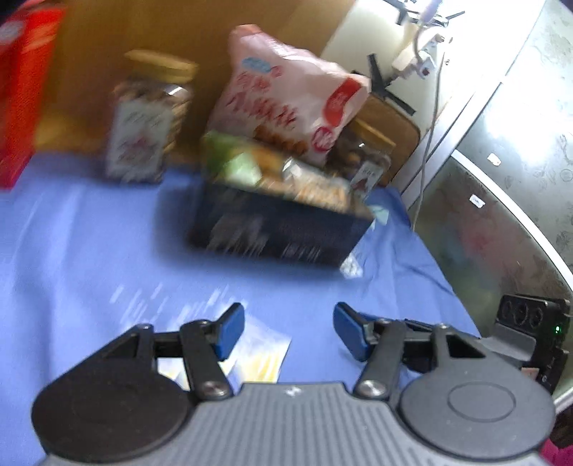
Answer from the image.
What is the direct line distance between the dark box at pixel (279, 229) and the pink bag at pixel (287, 93)?
0.19 m

Could you figure out which of the pink bag at pixel (287, 93) and the dark box at pixel (279, 229) is farther away?
the pink bag

Checking: how far is pixel (107, 260) from my camera right now?
0.19 m

For the log: distance between pixel (317, 65) and pixel (198, 69)?
0.17 m

What depth would a depth sensor at the camera report for pixel (353, 176)?
0.45 m

What depth would a depth sensor at the camera report for pixel (198, 69)?
0.30 m

